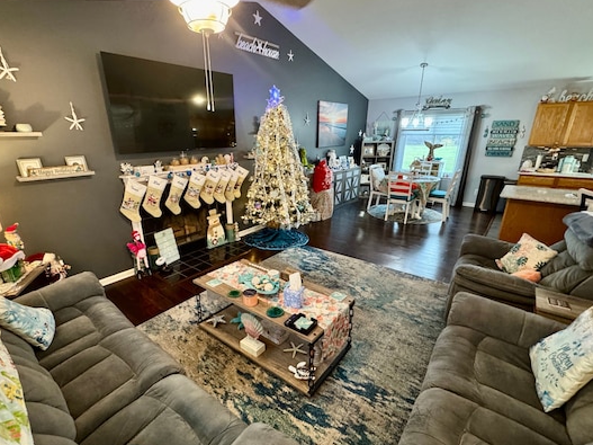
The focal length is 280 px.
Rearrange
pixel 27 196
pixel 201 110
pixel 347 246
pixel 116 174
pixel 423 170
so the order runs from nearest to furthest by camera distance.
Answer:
pixel 27 196
pixel 116 174
pixel 201 110
pixel 347 246
pixel 423 170

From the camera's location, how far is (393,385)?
6.12 ft

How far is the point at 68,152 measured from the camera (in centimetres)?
249

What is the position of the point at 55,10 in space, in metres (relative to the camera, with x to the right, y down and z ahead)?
(-2.01, -1.75, 2.29)

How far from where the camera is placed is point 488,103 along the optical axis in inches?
242

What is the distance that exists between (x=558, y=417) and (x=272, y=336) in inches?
58.9

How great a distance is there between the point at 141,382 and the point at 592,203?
4282 mm

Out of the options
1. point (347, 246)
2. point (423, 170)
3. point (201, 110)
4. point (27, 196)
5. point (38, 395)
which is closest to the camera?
point (38, 395)

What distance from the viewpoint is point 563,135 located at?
208 inches

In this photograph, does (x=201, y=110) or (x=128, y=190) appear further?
(x=201, y=110)

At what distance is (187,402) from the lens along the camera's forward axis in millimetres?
1164

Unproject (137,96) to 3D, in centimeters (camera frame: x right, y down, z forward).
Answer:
(-164, -129, 285)

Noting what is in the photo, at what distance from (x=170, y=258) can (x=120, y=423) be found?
2.52 meters

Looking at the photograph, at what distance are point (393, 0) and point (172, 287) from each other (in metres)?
4.04

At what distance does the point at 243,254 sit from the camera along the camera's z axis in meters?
3.82

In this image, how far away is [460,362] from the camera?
57.9 inches

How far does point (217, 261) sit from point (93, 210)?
1.47m

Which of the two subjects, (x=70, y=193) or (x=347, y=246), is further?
(x=347, y=246)

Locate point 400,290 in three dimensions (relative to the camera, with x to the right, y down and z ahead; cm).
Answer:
(106, 71, 300)

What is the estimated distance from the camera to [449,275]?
3.34 meters

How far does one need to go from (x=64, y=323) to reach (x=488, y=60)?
20.1 ft

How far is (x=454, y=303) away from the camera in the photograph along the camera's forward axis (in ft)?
5.97
